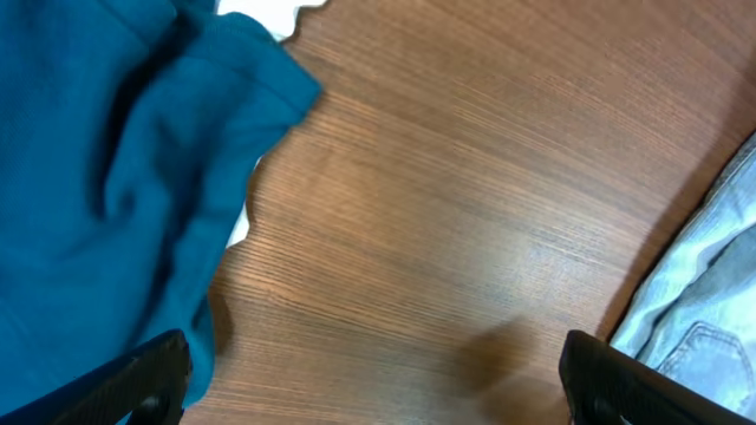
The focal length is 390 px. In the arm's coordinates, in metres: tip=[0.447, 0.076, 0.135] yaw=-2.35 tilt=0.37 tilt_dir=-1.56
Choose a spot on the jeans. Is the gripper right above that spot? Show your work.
Jeans: at (709, 294)
Going straight down, the gripper lands at: (313, 222)
Gap right in the image ≈ 0.333 m
Gap up in the image ≈ -0.076 m
Image right, in the arm's axes = (cos(yaw), sin(yaw)) = (cos(-2.35), sin(-2.35)) = (-0.703, -0.711)
Image up, in the arm's axes = (-sin(yaw), cos(yaw)) = (0.711, -0.703)
Move = gap right × image right + gap up × image up = 0.333 × (-0.703, -0.711) + (-0.076) × (0.711, -0.703) = (-0.288, -0.183) m
Goal = tip + move = (0.447, 0.076) + (-0.288, -0.183) = (0.159, -0.107) m
Length of the move = √((-0.288)² + (-0.183)²) = 0.341 m
Lined up (within 0.02 m)? 0.341 ≥ 0.02, so no
